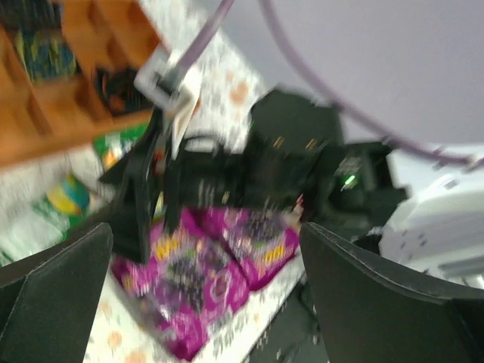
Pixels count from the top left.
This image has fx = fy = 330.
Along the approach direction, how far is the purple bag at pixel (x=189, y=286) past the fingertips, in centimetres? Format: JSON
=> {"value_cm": 9.0}
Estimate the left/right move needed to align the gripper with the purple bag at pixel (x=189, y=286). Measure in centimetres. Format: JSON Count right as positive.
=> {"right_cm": -2.7}
